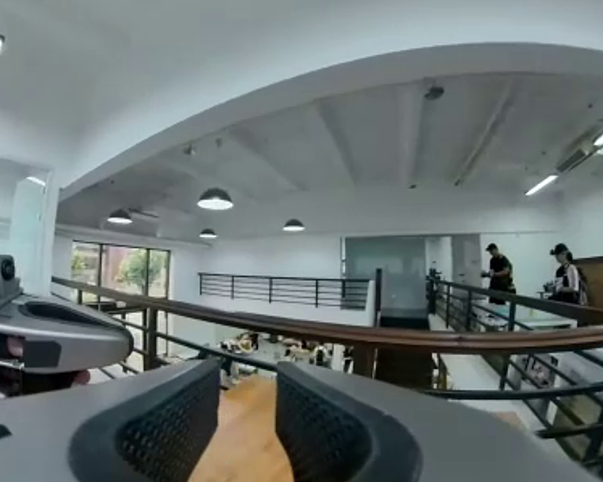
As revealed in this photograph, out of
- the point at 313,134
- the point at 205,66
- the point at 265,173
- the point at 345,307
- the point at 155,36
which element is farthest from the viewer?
the point at 345,307

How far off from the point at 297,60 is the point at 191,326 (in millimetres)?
7797

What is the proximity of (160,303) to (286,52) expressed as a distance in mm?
1684

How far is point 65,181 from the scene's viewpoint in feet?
6.902

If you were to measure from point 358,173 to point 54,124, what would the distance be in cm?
613.5

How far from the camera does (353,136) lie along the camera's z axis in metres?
4.462

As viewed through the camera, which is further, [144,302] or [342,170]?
[342,170]

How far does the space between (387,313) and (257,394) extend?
6683 millimetres

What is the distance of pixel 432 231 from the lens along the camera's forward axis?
6341 mm

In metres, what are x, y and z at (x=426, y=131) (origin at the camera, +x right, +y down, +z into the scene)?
(2.306, -1.938, 4.145)

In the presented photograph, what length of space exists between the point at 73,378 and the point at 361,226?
701.0 centimetres

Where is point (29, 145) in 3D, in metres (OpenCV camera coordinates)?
(-3.125, -1.206, 1.654)

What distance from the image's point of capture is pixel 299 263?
7371mm

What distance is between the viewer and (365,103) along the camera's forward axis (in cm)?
352.7

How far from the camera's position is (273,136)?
4.326 meters

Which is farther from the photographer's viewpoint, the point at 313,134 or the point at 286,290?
the point at 286,290

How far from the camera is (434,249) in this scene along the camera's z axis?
6.677m

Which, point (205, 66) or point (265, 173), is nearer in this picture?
point (205, 66)

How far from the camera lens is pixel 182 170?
5.073m

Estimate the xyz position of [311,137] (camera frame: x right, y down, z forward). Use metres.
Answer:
(0.242, -1.935, 4.459)

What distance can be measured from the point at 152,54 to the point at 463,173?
625.3 centimetres

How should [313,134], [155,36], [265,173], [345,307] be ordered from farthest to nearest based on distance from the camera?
[345,307] > [265,173] > [313,134] > [155,36]

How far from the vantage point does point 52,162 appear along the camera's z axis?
1.957 metres
